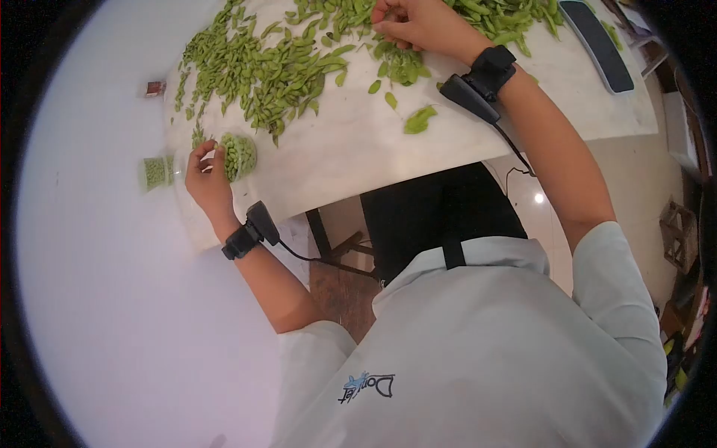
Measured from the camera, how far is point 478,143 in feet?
0.800

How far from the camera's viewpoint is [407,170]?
0.294m

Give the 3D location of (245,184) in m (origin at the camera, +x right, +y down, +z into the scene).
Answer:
(-0.251, -0.103, 0.413)

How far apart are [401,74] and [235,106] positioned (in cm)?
33.8

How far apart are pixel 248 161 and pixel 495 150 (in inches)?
15.31

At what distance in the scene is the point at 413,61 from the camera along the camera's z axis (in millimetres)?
228

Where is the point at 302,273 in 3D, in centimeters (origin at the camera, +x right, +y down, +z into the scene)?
(-32.6, 19.2, 109.5)

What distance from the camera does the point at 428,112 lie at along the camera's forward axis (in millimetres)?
246

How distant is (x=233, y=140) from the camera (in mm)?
332

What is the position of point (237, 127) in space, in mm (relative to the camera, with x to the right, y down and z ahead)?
(-261, -214, 368)

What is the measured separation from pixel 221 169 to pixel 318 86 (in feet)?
0.631

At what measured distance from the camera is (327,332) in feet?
0.970

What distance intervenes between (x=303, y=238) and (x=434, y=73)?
100.4 centimetres

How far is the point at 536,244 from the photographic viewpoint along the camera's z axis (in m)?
0.311

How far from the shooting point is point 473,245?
13.37 inches

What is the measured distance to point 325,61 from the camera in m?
0.265
